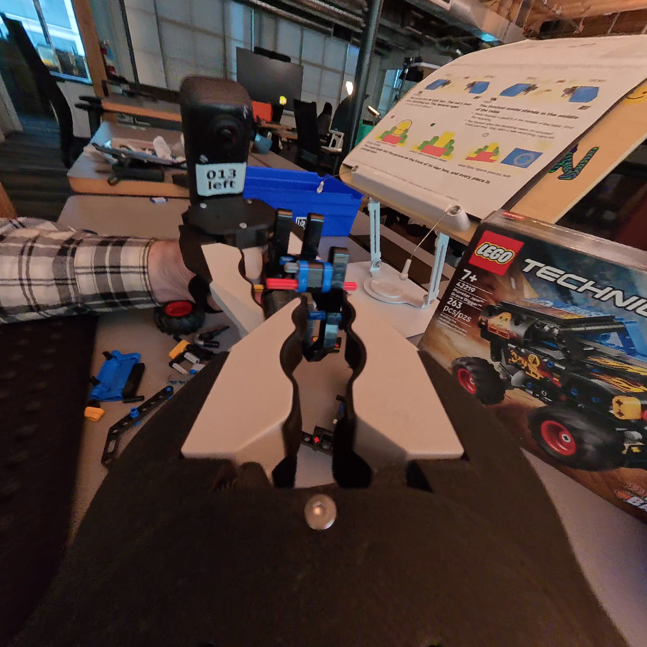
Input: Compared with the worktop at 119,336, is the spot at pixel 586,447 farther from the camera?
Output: No
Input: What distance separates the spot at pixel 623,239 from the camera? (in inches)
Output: 38.3 in
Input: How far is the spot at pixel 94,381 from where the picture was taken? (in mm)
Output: 245 mm
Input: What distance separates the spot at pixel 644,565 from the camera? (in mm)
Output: 212 mm
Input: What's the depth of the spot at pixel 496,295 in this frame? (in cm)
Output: 23.6 cm
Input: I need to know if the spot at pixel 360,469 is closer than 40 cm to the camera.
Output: Yes
